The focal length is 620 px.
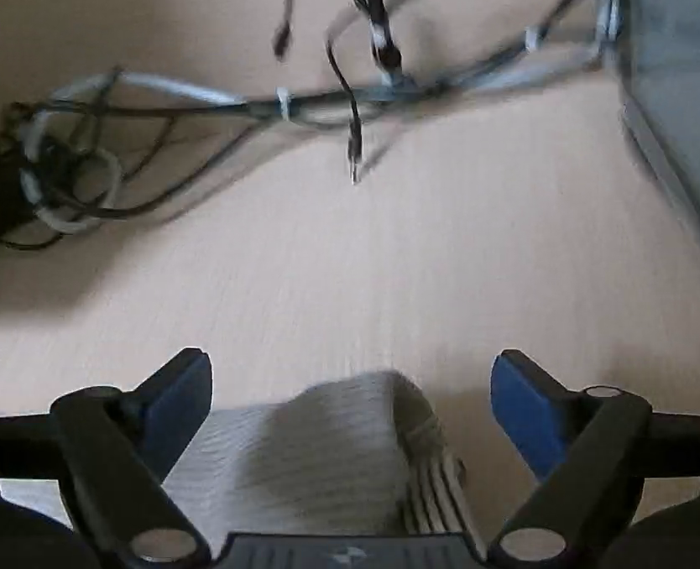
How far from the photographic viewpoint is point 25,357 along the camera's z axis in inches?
12.57

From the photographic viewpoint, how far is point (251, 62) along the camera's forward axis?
1.240 ft

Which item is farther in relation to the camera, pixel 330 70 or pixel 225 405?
pixel 330 70

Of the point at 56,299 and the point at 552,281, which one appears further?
the point at 56,299

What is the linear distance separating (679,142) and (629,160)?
68mm

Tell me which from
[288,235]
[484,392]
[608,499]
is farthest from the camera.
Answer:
[288,235]

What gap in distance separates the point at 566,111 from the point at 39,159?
32.4 centimetres

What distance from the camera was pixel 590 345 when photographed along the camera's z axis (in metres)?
0.242

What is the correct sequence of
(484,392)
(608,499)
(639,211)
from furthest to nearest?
1. (639,211)
2. (484,392)
3. (608,499)

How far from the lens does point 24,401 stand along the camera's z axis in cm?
29.6

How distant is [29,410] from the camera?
0.290m

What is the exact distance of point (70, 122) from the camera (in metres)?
0.372

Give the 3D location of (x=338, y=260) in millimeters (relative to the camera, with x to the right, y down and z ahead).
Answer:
(-6, -12, 315)

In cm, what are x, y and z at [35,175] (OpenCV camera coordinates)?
(-19.0, -6.2, 34.4)

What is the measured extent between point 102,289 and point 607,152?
0.966 ft

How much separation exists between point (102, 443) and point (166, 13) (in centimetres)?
35.0

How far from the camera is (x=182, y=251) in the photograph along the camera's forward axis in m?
0.351

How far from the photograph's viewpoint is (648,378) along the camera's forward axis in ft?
0.735

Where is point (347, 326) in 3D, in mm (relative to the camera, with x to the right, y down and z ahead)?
(-1, 19, 285)

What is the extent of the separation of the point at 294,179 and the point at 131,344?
139mm

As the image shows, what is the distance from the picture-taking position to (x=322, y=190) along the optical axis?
0.360m

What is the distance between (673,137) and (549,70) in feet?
0.431
